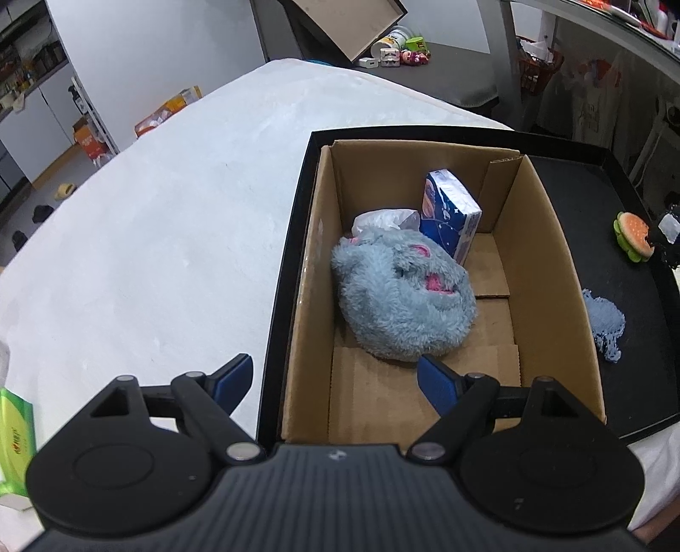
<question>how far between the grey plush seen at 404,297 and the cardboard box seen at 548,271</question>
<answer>0.100 meters.</answer>
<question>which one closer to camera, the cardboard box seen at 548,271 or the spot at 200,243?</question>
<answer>The cardboard box seen at 548,271.</answer>
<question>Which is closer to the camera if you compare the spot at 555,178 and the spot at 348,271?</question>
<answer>The spot at 348,271.</answer>
